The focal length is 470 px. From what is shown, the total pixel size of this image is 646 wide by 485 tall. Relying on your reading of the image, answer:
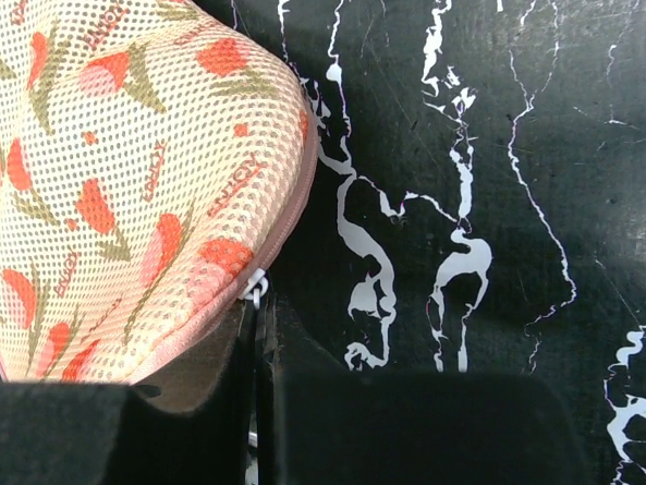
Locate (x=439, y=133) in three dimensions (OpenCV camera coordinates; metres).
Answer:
(0.043, -0.040, 0.179)

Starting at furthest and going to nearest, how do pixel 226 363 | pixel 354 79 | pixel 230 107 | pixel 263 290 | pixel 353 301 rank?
1. pixel 263 290
2. pixel 353 301
3. pixel 354 79
4. pixel 230 107
5. pixel 226 363

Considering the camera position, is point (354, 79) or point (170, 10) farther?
point (354, 79)

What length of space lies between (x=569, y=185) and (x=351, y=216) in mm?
82

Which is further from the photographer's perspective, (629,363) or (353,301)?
(353,301)

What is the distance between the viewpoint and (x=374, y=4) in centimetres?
17.9

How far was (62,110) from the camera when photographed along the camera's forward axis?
17.0 cm

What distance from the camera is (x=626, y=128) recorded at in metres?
0.15

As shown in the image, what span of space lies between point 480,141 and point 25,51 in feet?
0.60

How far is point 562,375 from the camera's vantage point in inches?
7.08

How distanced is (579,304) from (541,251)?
0.02 meters

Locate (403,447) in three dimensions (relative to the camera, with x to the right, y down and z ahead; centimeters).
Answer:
(0.5, 1.3, 3.1)

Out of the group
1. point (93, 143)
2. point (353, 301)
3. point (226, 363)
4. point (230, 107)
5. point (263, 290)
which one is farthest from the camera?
point (263, 290)

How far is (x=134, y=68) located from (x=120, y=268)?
7.1 centimetres

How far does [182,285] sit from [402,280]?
0.332 ft

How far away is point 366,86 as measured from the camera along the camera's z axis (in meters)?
0.19

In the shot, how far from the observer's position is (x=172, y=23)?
0.542 ft

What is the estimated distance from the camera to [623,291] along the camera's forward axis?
0.16 meters

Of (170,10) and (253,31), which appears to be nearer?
(170,10)

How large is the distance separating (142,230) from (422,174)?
4.19 inches

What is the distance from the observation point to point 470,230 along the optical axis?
0.600 ft

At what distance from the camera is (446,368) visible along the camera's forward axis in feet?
0.66

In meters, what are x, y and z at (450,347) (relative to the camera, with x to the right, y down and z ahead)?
(0.052, 0.043, 0.199)
